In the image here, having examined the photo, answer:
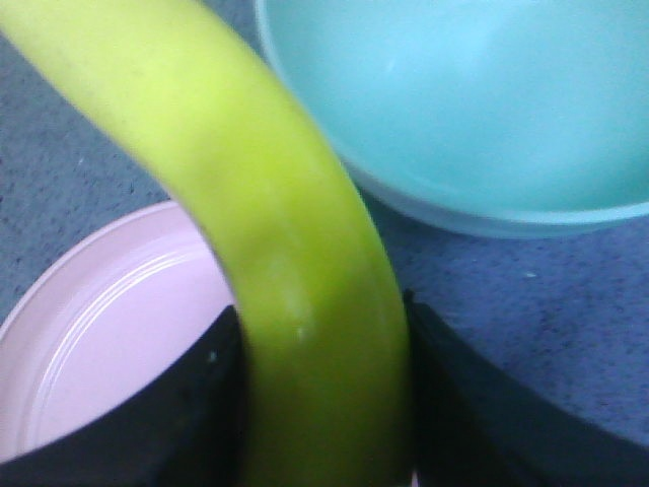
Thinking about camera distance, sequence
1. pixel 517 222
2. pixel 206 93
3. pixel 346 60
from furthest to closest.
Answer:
pixel 346 60 → pixel 517 222 → pixel 206 93

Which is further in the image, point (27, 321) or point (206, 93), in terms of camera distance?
point (27, 321)

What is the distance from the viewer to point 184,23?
3.55 inches

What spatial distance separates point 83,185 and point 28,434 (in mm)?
126

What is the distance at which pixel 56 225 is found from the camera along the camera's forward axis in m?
0.270

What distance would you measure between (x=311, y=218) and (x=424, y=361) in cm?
3.4

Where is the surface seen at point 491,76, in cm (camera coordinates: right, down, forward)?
(8.3, -7.4, 25.2)

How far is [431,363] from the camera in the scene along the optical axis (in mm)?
89

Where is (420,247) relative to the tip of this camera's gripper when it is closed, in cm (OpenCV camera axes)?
(4.6, -2.2, 12.4)

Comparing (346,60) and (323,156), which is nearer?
(323,156)

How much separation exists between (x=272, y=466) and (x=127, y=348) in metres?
0.170

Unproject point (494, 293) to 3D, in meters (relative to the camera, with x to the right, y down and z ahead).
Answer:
(0.077, 0.032, 0.230)

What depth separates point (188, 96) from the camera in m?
0.088

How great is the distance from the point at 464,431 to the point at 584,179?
0.172 metres

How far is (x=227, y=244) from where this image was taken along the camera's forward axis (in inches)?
3.59

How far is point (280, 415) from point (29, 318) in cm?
19.4

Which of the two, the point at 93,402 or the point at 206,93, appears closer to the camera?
the point at 206,93

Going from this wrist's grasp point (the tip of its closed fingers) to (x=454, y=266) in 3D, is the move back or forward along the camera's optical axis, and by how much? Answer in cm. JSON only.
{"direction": "forward", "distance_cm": 11.9}

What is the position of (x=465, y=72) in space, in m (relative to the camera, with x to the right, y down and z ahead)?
(0.071, -0.076, 0.254)

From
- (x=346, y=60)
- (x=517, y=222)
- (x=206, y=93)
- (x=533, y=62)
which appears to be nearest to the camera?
(x=206, y=93)

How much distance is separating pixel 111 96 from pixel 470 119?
0.192 metres

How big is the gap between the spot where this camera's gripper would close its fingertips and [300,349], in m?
0.030

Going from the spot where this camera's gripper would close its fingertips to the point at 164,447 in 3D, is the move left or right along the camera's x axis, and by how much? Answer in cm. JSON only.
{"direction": "left", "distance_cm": 1.8}

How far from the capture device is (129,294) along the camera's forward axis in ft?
0.803

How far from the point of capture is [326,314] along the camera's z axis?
88 mm

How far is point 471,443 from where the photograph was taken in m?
0.069

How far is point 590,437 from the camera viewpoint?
0.062 meters
